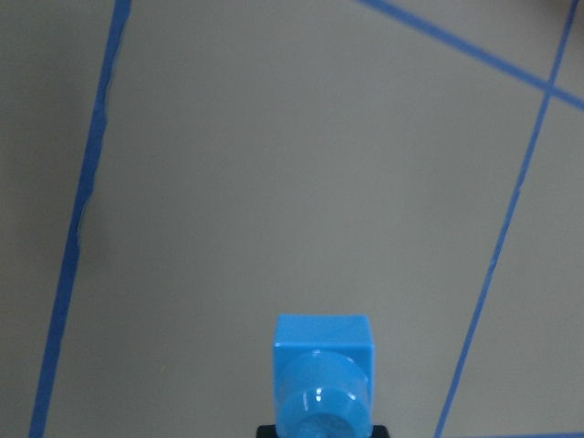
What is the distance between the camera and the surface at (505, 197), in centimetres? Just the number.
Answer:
43.9
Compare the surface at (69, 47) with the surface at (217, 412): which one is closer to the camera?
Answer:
surface at (69, 47)
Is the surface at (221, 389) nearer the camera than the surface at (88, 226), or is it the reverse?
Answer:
surface at (88, 226)
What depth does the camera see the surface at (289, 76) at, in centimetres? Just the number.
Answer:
32.7
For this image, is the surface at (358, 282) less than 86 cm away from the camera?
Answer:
Yep.
